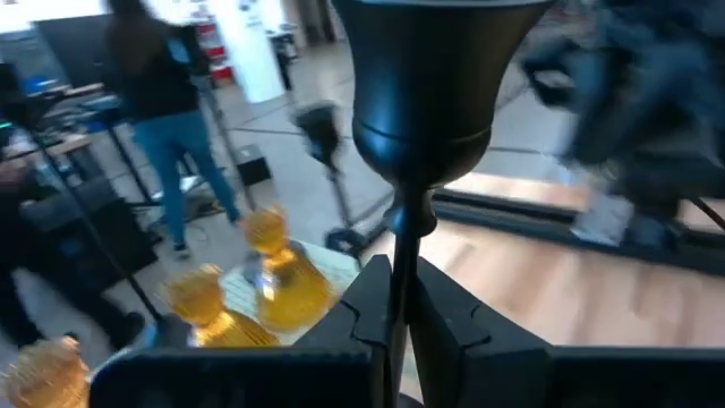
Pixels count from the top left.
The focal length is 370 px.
Guess how far the surface at (527, 153) is from the lens. Report lengths in meters. Roughly is fine. -> 2.8 m
What is the depth value of the surface at (289, 212)? Report lengths in meters. Roughly is fine. -> 2.7 m
Which is further into the scene, the surface at (158, 241) or the surface at (385, 338)? -> The surface at (158, 241)
